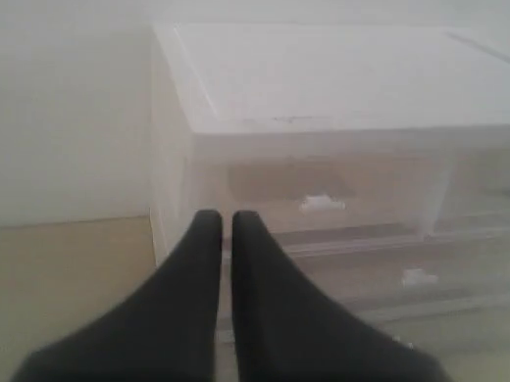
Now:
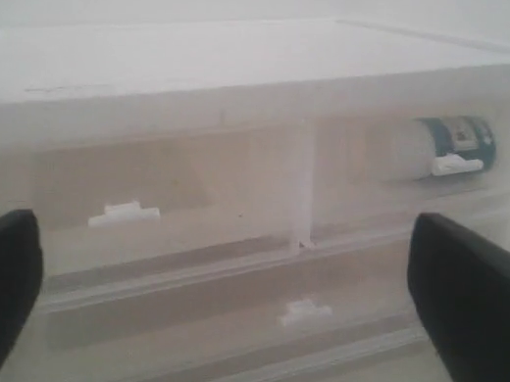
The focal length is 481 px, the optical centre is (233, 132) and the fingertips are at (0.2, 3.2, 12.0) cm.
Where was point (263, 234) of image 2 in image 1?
[393, 222]
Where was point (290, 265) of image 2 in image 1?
[414, 246]
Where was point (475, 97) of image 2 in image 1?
out of view
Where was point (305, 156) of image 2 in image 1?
[442, 173]
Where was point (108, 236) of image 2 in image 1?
[307, 217]
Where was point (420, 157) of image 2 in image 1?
out of view
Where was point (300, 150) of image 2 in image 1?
[439, 169]
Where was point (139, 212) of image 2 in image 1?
[330, 203]
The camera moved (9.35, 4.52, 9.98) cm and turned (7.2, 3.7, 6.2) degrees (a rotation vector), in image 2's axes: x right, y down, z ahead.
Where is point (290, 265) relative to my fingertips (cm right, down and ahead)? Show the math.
Same point in image 1: (414, 246)
Lens distortion: small
Without the rotation = (414, 246) rotated by (-7.2, -3.7, -6.2) degrees = (400, 289)
Shift in x = 400 - 290 = 110 px
Pixels from centre = 400 - 233 = 167 px
Depth = (focal length * move right - pixels from centre * move ahead) / shift = (481 * 9.35 - 167 * 9.98) / 110 = (4497.35 - 1666.66) / 110 = 2830.69 / 110 = 25.7 cm
Right of the camera = (x - centre x) * depth / focal length = (290 - 233) * 25.7 / 481 = 3.0 cm
Down from the camera = (y - centre y) * depth / focal length = (265 - 132) * 25.7 / 481 = 7.1 cm
Offset = (right, down, depth) - fingertips = (3.0, 7.1, 25.7) - (0.2, 3.2, 12.0) = (2.8, 3.9, 13.7) cm
Between the fingers? no
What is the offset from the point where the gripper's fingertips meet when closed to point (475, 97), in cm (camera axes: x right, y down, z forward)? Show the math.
Same point in image 1: out of view, so can't triangulate
Depth by eye ≈ 27.5 cm
Right of the camera ≈ 13.6 cm
Down from the camera ≈ -2.0 cm
Offset = (right, down, depth) - fingertips = (13.6, -2.0, 27.5) - (0.2, 3.2, 12.0) = (13.4, -5.2, 15.5) cm
Between the fingers? no
